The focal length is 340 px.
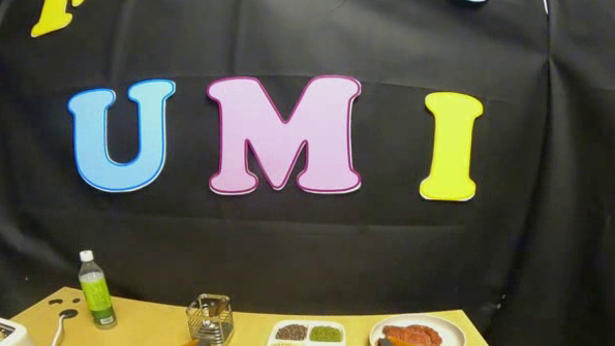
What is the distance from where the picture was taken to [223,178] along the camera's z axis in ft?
2.600

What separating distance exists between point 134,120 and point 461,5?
0.951 m

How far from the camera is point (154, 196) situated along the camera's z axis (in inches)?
31.47

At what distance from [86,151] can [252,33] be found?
1.872ft

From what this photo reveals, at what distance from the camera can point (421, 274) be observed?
31.73 inches

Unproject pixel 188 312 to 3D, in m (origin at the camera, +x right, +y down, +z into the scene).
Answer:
(-0.243, 0.320, 0.604)

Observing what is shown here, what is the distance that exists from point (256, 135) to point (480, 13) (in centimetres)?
74.1

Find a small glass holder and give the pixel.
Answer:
(210, 319)

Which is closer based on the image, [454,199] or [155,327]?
[155,327]

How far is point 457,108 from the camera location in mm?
784

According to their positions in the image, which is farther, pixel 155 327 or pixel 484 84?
pixel 484 84

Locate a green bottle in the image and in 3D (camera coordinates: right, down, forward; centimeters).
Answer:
(97, 290), at (-47.8, 29.2, 61.7)

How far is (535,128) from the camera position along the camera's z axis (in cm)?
78.8

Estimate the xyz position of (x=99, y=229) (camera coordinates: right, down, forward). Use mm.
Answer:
(-580, 167, 807)

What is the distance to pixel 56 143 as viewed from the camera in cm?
79.4

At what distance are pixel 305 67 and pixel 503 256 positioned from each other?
78.0 centimetres

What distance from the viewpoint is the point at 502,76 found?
0.781m

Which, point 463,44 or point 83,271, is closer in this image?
point 83,271

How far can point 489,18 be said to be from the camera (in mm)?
772
